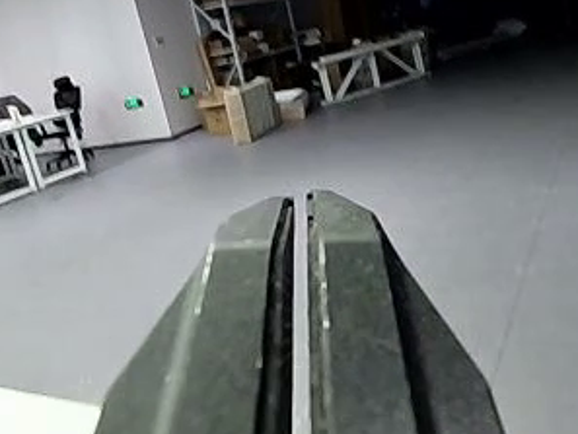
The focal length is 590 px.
Input: At what distance from the camera does the point at [181, 308] appear (centimeters)? Leave out the unit.
Output: 6.9
Input: Where along the depth axis is the point at [211, 341], counting from the camera (centimeters)? Leave out the unit.
Output: 6.4
Input: How far is the point at [345, 253] from where the picture was taken (centimeters)? Leave out the unit.
Output: 7.2
Input: Taking depth into account, what's the distance between the point at [181, 308] and the point at [263, 347] (centimeters)? Leave out the unit.
Output: 1.2
Input: The point at [263, 347] — depth (centimeters)? Leave out the unit.
Output: 6.4
